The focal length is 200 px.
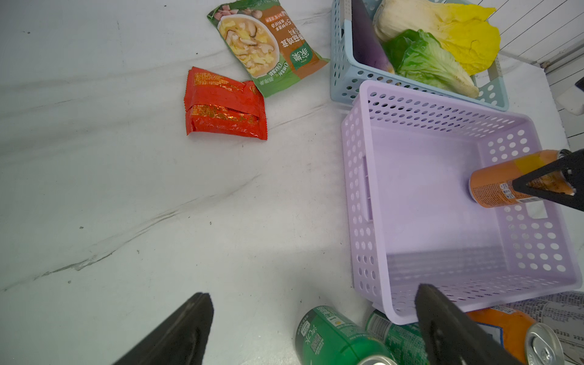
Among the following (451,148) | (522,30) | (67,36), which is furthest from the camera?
(522,30)

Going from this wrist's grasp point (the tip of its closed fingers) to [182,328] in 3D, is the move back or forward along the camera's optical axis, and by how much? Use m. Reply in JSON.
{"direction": "back", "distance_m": 0.026}

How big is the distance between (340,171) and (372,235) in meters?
0.111

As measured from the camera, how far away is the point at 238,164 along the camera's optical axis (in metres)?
0.263

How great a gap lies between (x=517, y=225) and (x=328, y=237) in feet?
1.061

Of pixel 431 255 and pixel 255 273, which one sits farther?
pixel 431 255

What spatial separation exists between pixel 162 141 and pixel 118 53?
4.61 inches

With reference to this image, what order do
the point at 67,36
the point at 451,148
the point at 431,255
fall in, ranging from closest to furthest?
the point at 67,36 < the point at 431,255 < the point at 451,148

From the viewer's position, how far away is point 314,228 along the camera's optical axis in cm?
27.6

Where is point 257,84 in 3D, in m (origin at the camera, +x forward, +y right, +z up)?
(0.284, -0.059, 0.129)

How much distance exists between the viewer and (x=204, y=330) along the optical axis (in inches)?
3.30

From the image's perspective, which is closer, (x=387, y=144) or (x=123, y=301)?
(x=123, y=301)

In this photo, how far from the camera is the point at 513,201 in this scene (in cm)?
30.6

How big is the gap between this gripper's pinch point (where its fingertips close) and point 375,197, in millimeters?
150

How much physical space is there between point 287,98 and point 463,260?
1.238 ft

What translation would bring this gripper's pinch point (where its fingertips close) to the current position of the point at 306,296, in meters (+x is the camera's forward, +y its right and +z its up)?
(0.158, 0.008, -0.081)

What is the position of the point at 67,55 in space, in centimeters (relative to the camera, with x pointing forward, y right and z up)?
(23.2, -26.3, 13.6)

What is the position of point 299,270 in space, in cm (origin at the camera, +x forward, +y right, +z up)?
(25.8, 0.0, -10.3)

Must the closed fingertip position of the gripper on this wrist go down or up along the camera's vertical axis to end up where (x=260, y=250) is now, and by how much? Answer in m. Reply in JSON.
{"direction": "down", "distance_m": 0.026}

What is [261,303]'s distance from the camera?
0.777 feet

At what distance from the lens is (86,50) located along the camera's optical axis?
0.239 m

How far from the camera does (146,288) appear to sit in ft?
0.680

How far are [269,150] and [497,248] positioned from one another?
0.420 meters

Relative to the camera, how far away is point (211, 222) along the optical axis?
9.41 inches

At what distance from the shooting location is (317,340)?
194 millimetres

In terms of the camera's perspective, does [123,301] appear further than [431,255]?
No

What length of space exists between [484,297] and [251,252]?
288 mm
